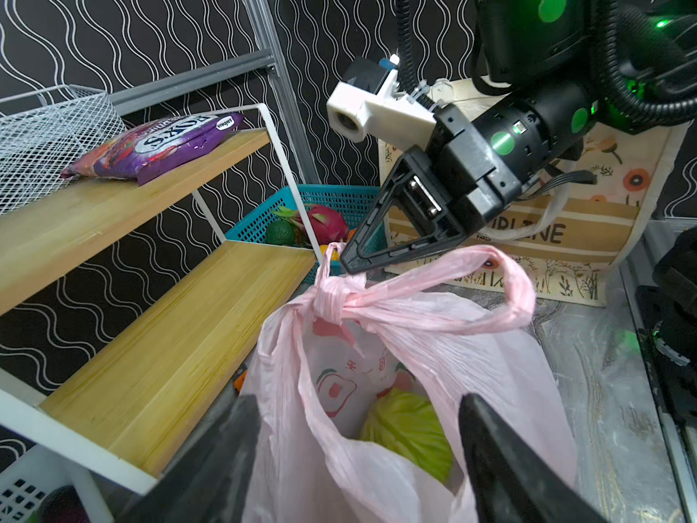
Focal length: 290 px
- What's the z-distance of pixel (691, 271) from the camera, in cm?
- 29.2 cm
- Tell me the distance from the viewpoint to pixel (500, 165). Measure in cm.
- 15.6 cm
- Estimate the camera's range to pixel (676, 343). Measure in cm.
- 34.3 cm
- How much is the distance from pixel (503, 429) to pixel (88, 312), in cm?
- 62.3 cm
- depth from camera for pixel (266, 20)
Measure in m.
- 0.658 m
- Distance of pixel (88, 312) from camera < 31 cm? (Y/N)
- N
